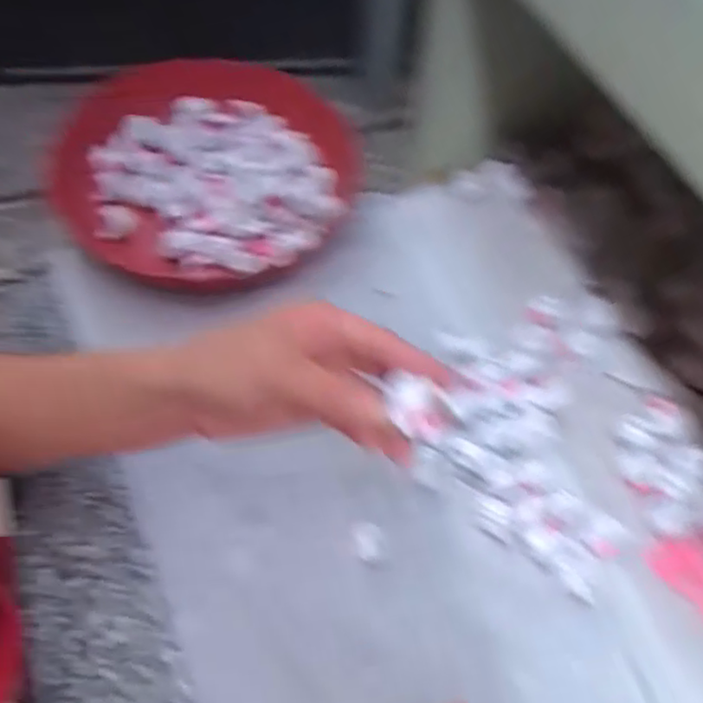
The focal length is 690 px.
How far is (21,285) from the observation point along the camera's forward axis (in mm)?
549

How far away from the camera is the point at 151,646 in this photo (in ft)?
1.324

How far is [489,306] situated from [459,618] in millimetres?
231

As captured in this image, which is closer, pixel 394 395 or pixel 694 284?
pixel 394 395

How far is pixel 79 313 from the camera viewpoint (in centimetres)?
53.1

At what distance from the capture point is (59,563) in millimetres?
426

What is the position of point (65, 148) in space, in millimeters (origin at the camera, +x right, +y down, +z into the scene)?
(-258, -183, 622)

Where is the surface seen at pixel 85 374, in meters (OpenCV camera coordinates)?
(-0.138, 0.012, 0.358)

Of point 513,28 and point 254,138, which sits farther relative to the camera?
point 254,138

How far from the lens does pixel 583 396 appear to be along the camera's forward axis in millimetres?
488

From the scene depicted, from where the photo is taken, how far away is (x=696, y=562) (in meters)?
0.423

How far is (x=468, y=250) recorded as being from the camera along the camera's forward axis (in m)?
0.562

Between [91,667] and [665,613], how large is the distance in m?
0.337

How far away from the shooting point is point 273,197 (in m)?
0.558

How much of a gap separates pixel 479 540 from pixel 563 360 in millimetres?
151

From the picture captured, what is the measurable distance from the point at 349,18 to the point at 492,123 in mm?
198

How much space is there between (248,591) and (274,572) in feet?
0.062

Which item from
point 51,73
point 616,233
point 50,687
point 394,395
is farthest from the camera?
point 51,73

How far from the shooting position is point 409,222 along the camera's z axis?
58.0 cm

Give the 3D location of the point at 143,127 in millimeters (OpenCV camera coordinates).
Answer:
(-190, -204, 628)

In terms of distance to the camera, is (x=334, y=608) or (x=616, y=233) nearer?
(x=334, y=608)

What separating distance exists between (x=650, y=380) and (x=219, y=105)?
44.6 cm

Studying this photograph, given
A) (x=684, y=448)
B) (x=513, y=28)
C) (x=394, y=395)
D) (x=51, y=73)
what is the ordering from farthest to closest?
(x=51, y=73) → (x=513, y=28) → (x=684, y=448) → (x=394, y=395)
